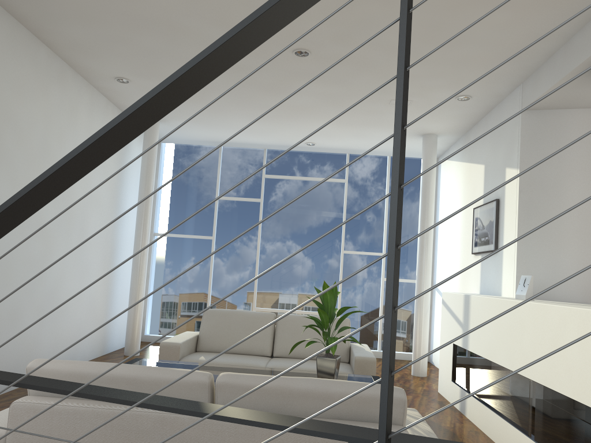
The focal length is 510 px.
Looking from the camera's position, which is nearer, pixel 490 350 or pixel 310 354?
pixel 490 350

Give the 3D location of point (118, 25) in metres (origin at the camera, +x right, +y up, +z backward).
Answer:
(-1.12, 1.33, -3.23)

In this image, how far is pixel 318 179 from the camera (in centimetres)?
618

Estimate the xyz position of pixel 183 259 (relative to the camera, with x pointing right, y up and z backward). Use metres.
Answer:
(-1.35, -0.30, -6.17)

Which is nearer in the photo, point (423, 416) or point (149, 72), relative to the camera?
point (423, 416)

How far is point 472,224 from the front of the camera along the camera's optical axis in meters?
4.59

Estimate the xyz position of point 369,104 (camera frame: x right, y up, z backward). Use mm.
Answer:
(636, 1122, -4388)

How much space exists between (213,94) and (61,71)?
3.92 feet

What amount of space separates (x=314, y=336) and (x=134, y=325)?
1943 millimetres

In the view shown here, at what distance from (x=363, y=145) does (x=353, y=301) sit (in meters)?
1.83

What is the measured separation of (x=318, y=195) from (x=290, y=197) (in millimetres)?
343

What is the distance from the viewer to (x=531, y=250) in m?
3.61

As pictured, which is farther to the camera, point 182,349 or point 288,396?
point 182,349

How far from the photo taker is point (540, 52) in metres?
3.23

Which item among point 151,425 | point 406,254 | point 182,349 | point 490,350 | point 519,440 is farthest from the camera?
point 406,254

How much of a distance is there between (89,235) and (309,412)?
345 centimetres

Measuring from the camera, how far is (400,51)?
0.55 meters

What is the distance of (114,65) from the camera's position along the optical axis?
3.90 m

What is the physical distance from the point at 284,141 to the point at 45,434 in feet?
15.0

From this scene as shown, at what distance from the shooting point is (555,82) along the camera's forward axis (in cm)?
320

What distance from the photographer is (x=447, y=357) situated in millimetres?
4098

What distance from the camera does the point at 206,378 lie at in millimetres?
1678

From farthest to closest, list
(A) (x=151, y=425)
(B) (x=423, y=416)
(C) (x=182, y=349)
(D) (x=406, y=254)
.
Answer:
(D) (x=406, y=254)
(C) (x=182, y=349)
(B) (x=423, y=416)
(A) (x=151, y=425)
